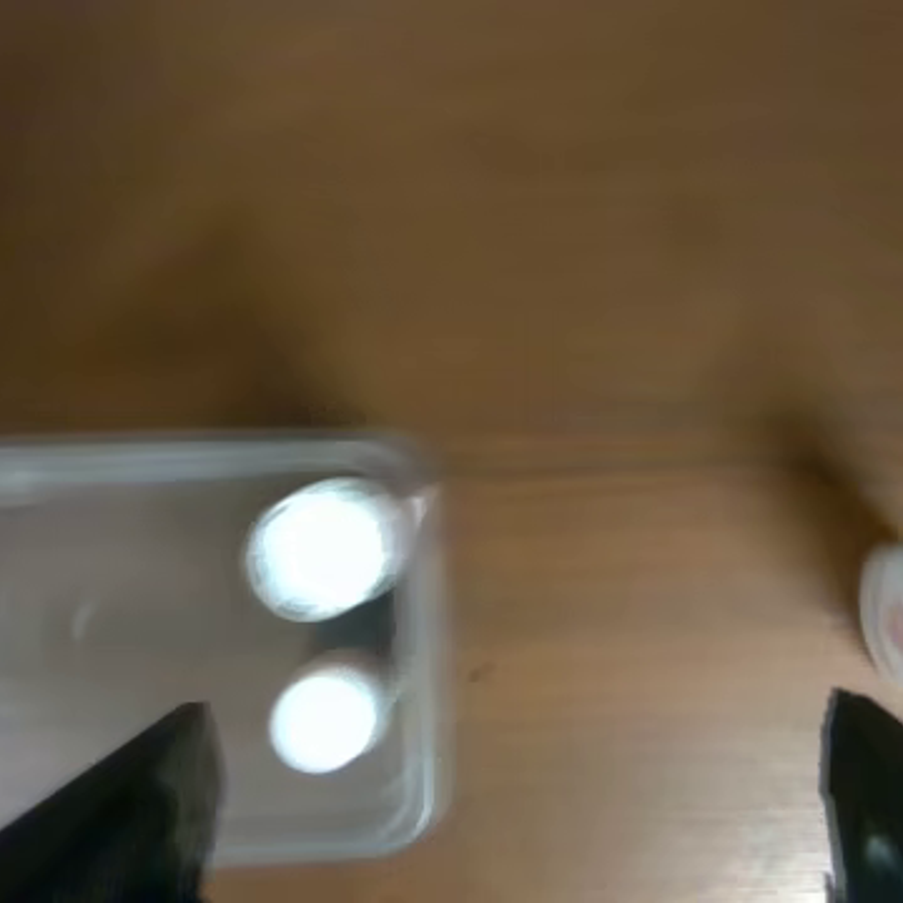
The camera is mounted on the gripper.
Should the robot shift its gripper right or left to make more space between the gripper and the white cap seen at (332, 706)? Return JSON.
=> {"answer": "right"}
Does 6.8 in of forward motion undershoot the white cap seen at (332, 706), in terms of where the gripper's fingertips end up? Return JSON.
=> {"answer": false}
